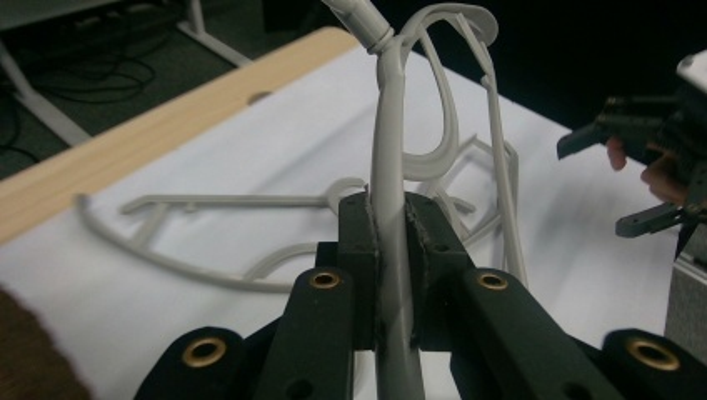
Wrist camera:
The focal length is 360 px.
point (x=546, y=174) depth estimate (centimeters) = 45.6
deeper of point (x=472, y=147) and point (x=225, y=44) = point (x=225, y=44)
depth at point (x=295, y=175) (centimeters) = 40.4
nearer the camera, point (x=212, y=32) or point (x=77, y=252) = point (x=77, y=252)
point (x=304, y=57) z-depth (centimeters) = 58.8
